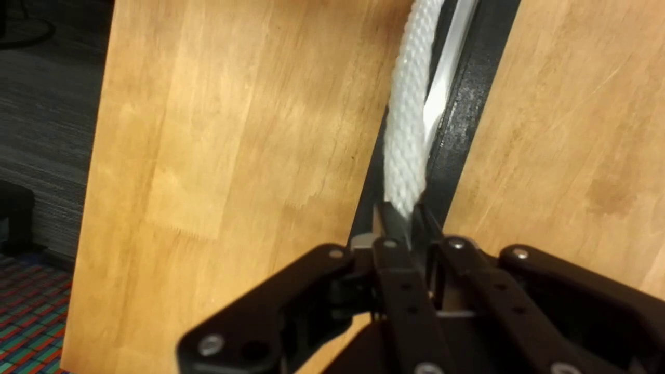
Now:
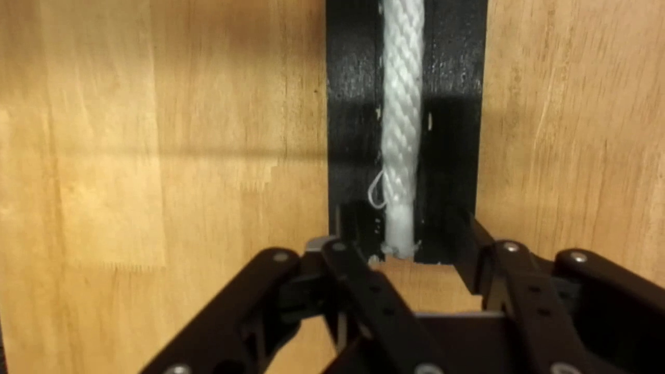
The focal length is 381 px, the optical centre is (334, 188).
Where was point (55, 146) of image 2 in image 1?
[160, 139]
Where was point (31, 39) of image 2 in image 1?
[166, 63]
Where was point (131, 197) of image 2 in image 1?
[206, 188]
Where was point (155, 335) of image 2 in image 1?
[194, 283]
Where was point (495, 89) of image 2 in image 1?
[463, 190]
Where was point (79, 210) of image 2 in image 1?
[164, 186]
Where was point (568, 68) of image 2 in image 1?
[509, 191]
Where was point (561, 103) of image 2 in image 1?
[500, 209]
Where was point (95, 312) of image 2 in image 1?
[154, 257]
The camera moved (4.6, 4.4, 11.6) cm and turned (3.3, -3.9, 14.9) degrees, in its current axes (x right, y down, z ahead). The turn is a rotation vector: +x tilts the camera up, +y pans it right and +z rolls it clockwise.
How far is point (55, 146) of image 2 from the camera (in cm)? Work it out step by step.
Match in image 1: (160, 139)
Lens distortion: small
Without the rotation = (160, 139) rotated by (-3.3, 3.9, -14.9) degrees = (187, 204)
Shift in x = 187 − 55 = 132 px
Pixels from centre = 187 − 334 = -147 px
Depth = (focal length × move right − pixels from centre × move ahead) / shift = (381 × 4.6 − (-147) × 11.6) / 132 = (1752.6 − (-1705.2)) / 132 = 3457.8 / 132 = 26.2 cm
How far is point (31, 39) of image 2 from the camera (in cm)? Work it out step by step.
Match in image 1: (166, 63)
Lens distortion: small
Without the rotation = (166, 63) rotated by (-3.3, 3.9, -14.9) degrees = (176, 132)
Shift in x = 176 − 31 = 145 px
Pixels from centre = 176 − 334 = -158 px
Depth = (focal length × move right − pixels from centre × move ahead) / shift = (381 × 4.6 − (-158) × 11.6) / 145 = (1752.6 − (-1832.8)) / 145 = 3585.4 / 145 = 24.7 cm
